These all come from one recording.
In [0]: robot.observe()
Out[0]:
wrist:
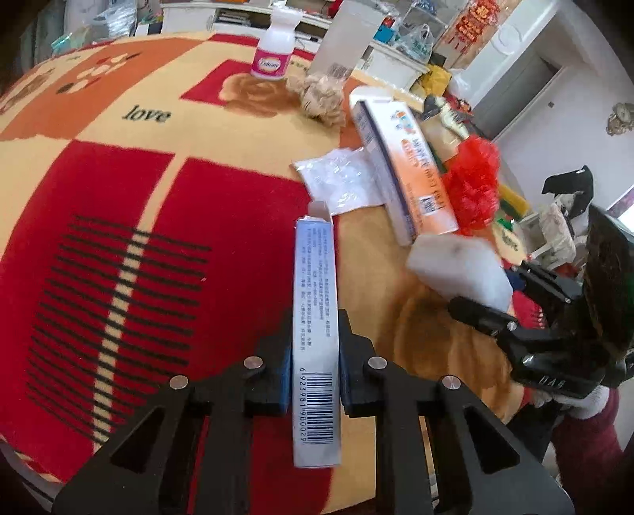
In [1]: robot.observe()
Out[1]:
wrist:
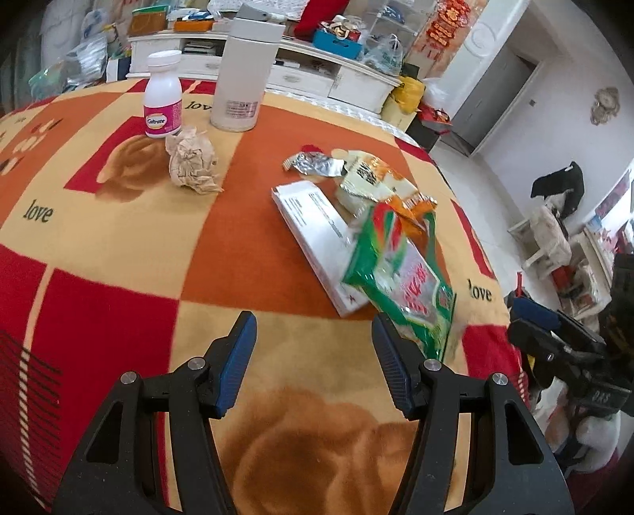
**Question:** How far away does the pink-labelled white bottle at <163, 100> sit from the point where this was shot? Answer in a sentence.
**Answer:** The depth of the pink-labelled white bottle at <163, 100> is 191 mm.

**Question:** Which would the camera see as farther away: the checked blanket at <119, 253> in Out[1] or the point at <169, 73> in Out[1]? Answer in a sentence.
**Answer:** Looking at the checked blanket at <119, 253> in Out[1] and the point at <169, 73> in Out[1], the one further back is the point at <169, 73> in Out[1].

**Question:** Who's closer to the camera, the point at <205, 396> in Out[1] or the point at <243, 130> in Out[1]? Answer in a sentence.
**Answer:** Of the point at <205, 396> in Out[1] and the point at <243, 130> in Out[1], the camera is closer to the point at <205, 396> in Out[1].

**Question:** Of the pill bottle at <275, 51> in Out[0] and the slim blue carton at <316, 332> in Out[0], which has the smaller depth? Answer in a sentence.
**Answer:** Measured from the camera, the closer of the pill bottle at <275, 51> in Out[0] and the slim blue carton at <316, 332> in Out[0] is the slim blue carton.

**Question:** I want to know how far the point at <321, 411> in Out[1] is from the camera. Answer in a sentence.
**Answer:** Looking through the camera, the point at <321, 411> in Out[1] is about 138 mm away.

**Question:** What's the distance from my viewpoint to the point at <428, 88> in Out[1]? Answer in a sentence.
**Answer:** From the lens, the point at <428, 88> in Out[1] is about 1348 mm away.

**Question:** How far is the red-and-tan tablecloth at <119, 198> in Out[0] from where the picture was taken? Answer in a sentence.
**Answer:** The red-and-tan tablecloth at <119, 198> in Out[0] appears at a camera distance of 128 mm.

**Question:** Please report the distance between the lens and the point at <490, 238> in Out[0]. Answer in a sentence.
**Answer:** The point at <490, 238> in Out[0] appears at a camera distance of 281 mm.

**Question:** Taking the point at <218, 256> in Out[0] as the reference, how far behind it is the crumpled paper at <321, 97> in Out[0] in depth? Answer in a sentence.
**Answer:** The extra depth of the crumpled paper at <321, 97> in Out[0] over the point at <218, 256> in Out[0] is 76 mm.

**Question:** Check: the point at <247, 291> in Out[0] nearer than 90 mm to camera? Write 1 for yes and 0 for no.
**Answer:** 0

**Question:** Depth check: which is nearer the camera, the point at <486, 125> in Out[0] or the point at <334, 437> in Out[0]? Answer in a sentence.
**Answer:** Of the point at <486, 125> in Out[0] and the point at <334, 437> in Out[0], the one in front from the camera's view is the point at <334, 437> in Out[0].

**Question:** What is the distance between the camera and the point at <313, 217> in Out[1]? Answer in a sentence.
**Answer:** The range from the camera to the point at <313, 217> in Out[1] is 195 mm.

